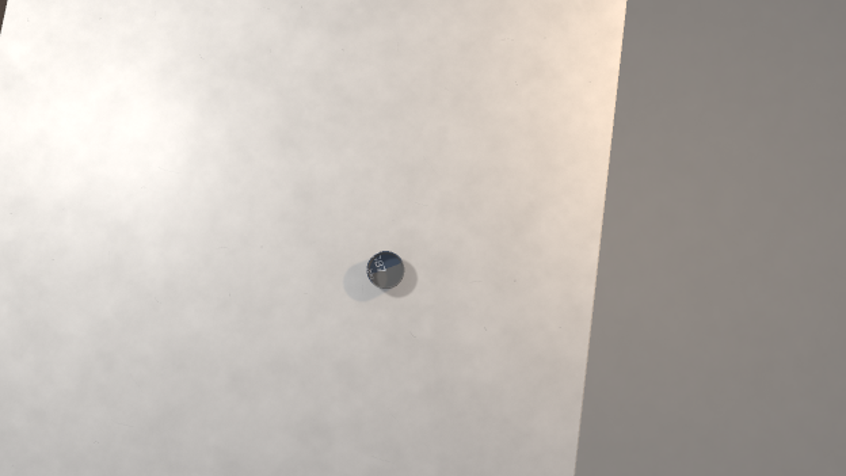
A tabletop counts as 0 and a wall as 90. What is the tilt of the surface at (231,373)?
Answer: 0 degrees
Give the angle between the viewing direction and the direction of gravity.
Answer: 11 degrees
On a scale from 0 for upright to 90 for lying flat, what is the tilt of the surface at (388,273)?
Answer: 90 degrees
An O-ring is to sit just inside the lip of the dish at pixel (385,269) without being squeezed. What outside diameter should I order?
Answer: 48 mm
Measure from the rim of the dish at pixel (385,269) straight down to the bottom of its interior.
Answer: 13 mm
